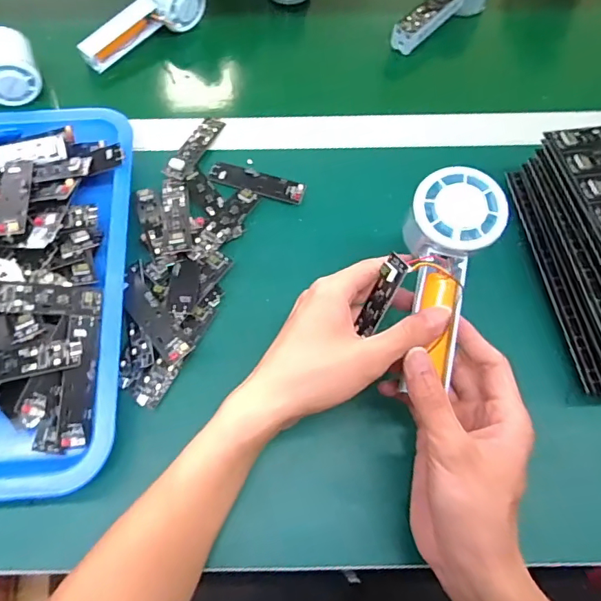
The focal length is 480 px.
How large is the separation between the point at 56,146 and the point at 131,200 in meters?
0.092

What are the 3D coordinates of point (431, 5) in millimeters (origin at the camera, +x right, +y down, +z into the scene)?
(144, -329, 520)

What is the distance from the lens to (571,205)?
1.338 feet

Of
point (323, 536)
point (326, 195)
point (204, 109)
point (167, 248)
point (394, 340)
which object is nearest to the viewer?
point (394, 340)

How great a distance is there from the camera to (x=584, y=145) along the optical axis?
41.8 centimetres

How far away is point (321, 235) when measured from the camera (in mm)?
448

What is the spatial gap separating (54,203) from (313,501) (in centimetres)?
31.4

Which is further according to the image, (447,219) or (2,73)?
(2,73)

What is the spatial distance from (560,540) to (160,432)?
1.025ft

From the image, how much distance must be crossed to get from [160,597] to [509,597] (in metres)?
0.188

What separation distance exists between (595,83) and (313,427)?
141.8 cm

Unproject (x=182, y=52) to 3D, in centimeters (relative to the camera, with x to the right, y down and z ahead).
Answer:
(-14.8, -31.2, 56.0)

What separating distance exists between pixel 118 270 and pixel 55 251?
52 millimetres

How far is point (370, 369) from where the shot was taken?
304 millimetres

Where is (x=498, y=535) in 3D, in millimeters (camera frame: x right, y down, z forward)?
(103, 122, 292)

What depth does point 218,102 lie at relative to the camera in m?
1.008

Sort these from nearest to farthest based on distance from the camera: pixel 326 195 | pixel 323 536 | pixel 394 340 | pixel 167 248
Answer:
pixel 394 340
pixel 323 536
pixel 167 248
pixel 326 195

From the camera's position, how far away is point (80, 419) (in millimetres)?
351

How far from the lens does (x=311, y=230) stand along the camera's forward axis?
0.447 meters

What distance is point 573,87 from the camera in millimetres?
1377

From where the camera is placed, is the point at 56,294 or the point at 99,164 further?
the point at 99,164

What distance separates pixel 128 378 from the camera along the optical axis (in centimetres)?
37.0

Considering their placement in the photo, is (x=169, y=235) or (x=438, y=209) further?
(x=169, y=235)
